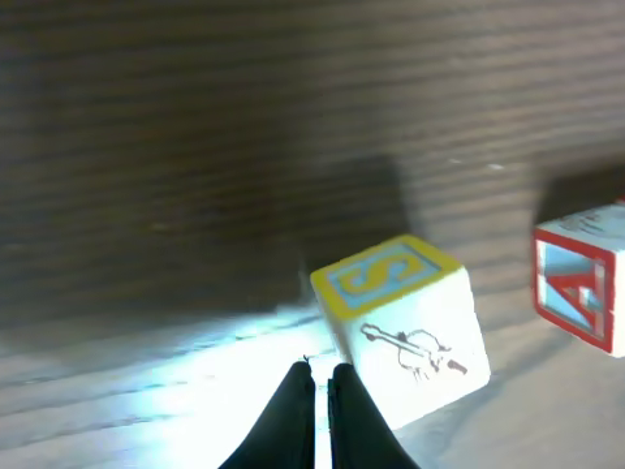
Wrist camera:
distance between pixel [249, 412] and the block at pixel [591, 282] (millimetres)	100
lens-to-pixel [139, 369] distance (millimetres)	110
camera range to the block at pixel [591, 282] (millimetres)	108
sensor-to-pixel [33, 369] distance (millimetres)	104
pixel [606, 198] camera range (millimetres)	132
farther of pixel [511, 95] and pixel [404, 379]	pixel [511, 95]
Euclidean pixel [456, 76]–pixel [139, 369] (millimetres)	112
